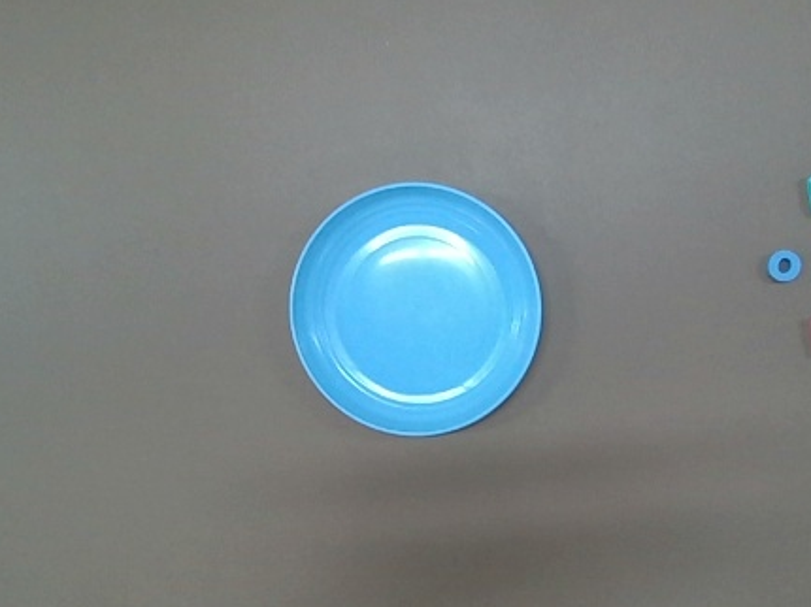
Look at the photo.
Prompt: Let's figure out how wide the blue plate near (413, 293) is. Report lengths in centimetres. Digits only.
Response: 19.6

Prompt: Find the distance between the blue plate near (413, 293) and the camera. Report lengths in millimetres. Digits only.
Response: 585

